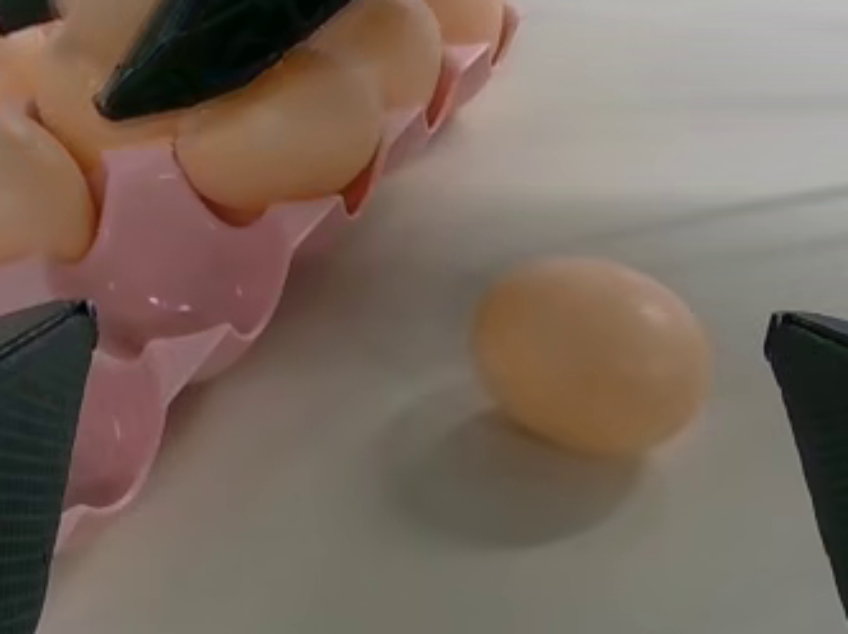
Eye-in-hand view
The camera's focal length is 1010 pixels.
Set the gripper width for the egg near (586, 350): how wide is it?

4.5 cm

